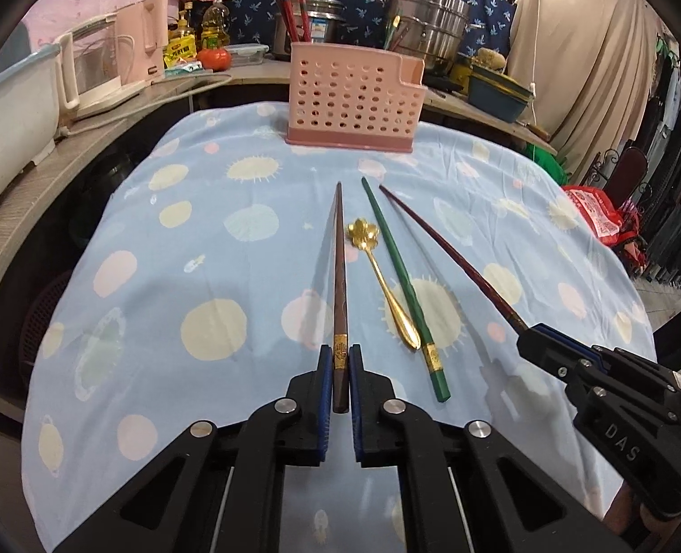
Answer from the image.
Distance (the spot at pixel 426,125, the spot at pixel 260,134) (centimeters): 27.4
closest between the spot at pixel 468,216 and the spot at pixel 312,416: spot at pixel 312,416
depth reading for the spot at pixel 279,88 (centimeters): 56.1
the spot at pixel 219,283 camera depth (centimeters): 18.8
depth diff the spot at pixel 426,125 - the spot at pixel 232,272 (centimeters): 21.2
direct distance the spot at pixel 279,88–the spot at pixel 312,416 (centimeters): 72.2
